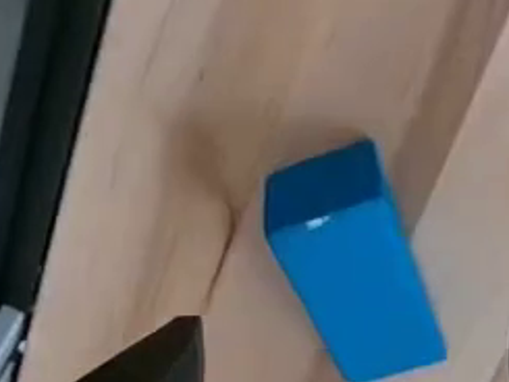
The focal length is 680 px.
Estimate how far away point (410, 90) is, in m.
0.168
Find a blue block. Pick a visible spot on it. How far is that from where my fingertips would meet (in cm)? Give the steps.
Where the fingertips would meet: at (367, 341), depth ≈ 10.9 cm
Blue block: at (350, 262), depth ≈ 16.4 cm
Forward = object depth - fingertip depth = 16.4 - 10.9 = 5.5 cm
Right of the fingertips ≈ 0.1 cm
Down from the fingertips ≈ -1.0 cm
Total distance = √(forward² + right² + down²) = √(5.5² + 0.1² + (-1.0)²) = 5.6 cm
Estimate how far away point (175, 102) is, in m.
0.178
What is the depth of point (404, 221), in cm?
17.8
